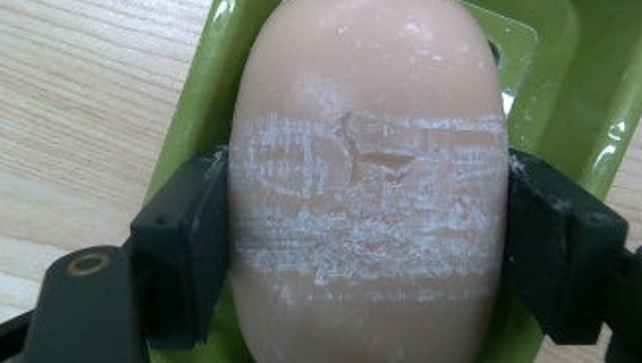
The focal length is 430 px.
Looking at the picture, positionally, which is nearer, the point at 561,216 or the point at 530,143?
the point at 561,216

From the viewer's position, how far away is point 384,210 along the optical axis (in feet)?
0.240

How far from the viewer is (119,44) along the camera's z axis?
124mm

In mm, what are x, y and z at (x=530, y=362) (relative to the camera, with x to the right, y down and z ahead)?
(47, 41, 96)

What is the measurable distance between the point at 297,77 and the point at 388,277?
0.124 feet

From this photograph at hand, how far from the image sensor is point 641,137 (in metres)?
0.121

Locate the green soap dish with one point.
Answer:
[609,56]

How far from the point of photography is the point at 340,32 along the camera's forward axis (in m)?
0.071

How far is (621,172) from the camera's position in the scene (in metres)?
0.122

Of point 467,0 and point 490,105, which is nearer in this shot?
point 490,105

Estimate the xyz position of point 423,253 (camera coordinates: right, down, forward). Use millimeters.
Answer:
(18, 12, 75)

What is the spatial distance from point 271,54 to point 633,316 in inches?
2.80

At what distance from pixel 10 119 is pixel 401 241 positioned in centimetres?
12.3

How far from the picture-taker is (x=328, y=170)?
0.072 meters

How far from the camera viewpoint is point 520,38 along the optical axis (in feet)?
0.375

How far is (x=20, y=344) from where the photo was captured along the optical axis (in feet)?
0.209

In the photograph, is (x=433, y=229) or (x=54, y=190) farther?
(x=54, y=190)

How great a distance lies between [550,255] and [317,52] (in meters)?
0.052
